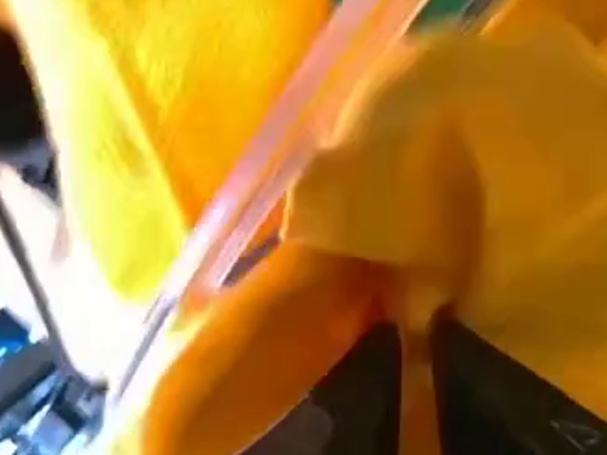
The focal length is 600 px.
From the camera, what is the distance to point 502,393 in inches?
2.88

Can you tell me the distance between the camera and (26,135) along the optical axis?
0.203 m

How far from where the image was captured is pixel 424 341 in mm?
103

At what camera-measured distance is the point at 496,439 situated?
0.067m

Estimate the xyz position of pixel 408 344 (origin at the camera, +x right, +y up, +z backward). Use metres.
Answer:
(0.018, -0.020, -0.103)

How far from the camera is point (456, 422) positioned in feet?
0.274

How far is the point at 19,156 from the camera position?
0.212 metres

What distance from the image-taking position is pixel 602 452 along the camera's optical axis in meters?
0.058

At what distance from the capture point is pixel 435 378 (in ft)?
0.317

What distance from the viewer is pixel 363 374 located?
8.1 cm
